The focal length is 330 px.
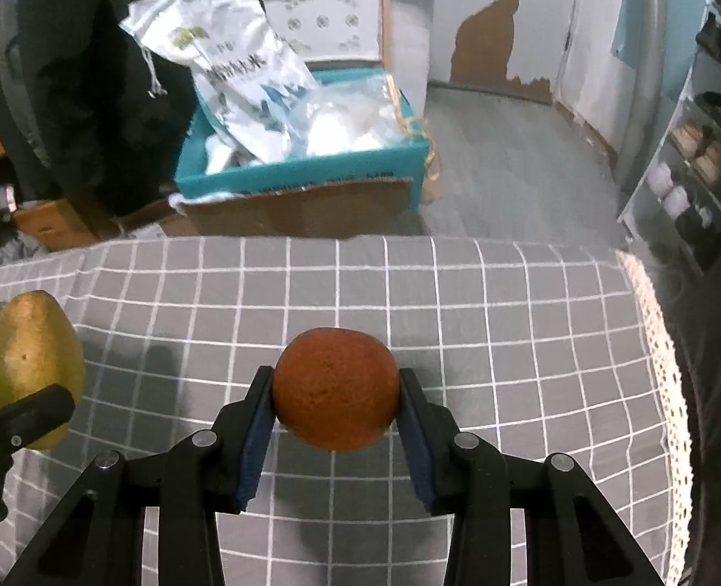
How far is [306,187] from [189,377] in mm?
288

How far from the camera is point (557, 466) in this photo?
6.3cm

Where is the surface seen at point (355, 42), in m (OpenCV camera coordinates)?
(0.000, -0.476, 0.505)

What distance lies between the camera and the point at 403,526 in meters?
0.183

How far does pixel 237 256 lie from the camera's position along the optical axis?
10.64 inches

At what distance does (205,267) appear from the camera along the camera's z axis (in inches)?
10.62

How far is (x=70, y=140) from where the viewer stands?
0.355 m

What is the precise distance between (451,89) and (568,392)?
1516mm

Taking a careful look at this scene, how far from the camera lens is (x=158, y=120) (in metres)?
0.448

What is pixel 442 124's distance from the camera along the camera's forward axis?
1112 millimetres

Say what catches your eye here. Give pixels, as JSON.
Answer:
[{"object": "mango", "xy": [30, 363]}]

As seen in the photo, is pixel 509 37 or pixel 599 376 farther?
pixel 509 37

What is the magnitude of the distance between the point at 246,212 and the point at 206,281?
20.5 cm

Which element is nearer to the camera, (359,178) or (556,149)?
(359,178)

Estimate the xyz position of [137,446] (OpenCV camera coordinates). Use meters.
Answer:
(-0.170, 0.120, 0.196)

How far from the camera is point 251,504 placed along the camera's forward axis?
188mm

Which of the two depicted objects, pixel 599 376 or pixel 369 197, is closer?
pixel 599 376

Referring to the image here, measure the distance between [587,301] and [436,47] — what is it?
141.3cm
